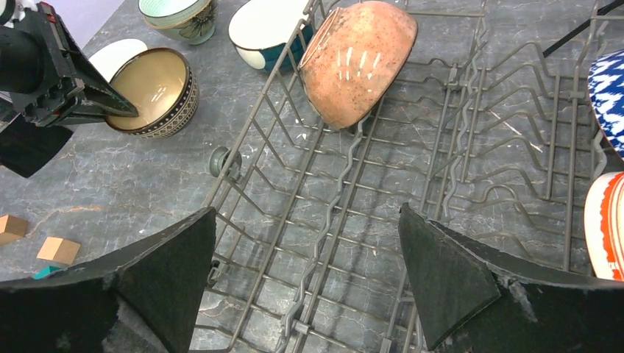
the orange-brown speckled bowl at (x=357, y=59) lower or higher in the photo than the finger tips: Higher.
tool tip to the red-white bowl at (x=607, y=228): 0.184 metres.
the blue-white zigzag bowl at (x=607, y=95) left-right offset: 0.217 metres right.
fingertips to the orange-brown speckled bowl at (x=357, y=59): 0.166 metres.
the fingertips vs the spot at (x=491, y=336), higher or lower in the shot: Higher.
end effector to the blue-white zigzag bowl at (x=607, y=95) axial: 0.110 metres.
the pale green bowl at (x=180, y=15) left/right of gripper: Left.
